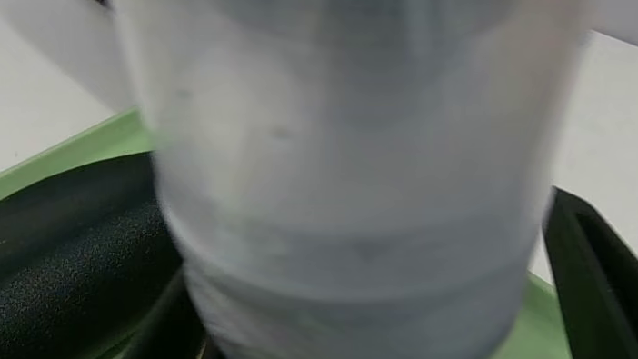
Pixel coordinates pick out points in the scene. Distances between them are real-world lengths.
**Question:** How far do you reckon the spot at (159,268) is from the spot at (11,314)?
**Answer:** That's roughly 4.1 centimeters.

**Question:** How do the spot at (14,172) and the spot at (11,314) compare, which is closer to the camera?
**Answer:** The spot at (11,314) is nearer.

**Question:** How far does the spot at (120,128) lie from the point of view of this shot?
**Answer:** 27.2 centimeters from the camera.

